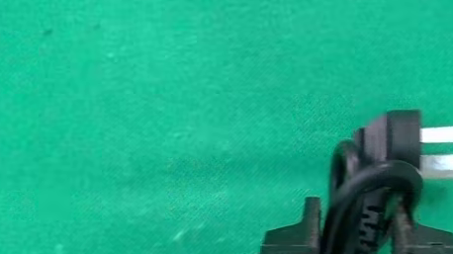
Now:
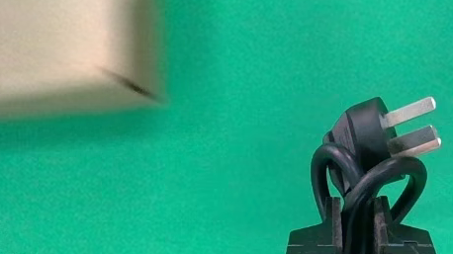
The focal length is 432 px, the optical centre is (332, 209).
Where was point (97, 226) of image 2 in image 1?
out of view
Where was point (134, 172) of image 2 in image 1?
out of view
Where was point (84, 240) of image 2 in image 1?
out of view
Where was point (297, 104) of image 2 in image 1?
out of view
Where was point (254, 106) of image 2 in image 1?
out of view
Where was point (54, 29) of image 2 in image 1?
out of view
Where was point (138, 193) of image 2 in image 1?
out of view
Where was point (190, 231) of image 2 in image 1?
out of view
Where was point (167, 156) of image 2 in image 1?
out of view
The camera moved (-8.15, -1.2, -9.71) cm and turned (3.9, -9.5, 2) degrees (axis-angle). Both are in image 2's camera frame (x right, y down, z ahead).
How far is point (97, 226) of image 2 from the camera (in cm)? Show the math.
Same point in image 1: out of view, so can't triangulate
Estimated depth ≈ 31.5 cm
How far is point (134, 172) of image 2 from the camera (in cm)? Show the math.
Same point in image 1: out of view, so can't triangulate
Estimated depth ≈ 31.3 cm
